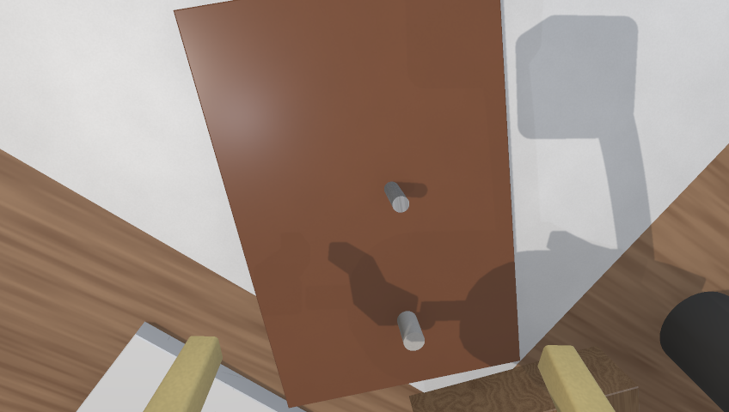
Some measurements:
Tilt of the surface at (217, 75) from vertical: 90 degrees
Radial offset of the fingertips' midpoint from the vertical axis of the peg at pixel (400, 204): 3 centimeters
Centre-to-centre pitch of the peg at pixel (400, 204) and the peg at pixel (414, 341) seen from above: 7 centimeters
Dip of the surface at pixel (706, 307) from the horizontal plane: 84 degrees
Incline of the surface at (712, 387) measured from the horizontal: 83 degrees
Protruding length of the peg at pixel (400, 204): 2 centimeters
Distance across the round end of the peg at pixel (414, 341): 1 centimeter
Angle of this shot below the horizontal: 72 degrees
